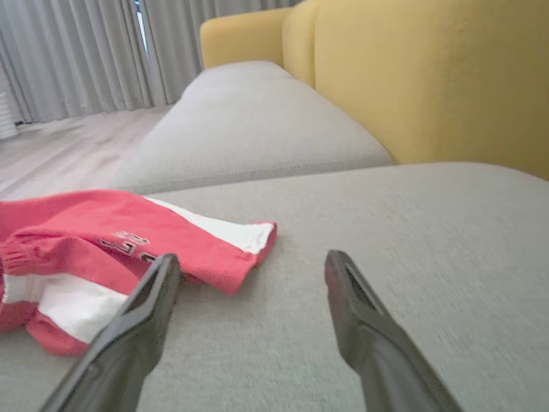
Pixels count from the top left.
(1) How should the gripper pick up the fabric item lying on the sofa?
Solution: It should pinch a raised fold of the cloth gently and lift slowly, so that the fabric does not slip or snag.
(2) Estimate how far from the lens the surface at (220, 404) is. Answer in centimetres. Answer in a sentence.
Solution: I'd estimate 18.5 centimeters.
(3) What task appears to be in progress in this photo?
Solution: Possibly picking up clothing from a sofa
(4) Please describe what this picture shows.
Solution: A two-fingered gripper is positioned over a grey sofa seat with yellow backrests, where a red and white garment lies on the left, with grey curtains and a pale floor in the background.
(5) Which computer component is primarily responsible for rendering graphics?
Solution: The graphics processing unit (GPU)
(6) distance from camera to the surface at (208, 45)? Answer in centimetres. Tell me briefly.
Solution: Depth: 268.0 centimeters.
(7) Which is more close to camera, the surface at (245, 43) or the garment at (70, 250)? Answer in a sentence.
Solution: It's the garment at (70, 250).
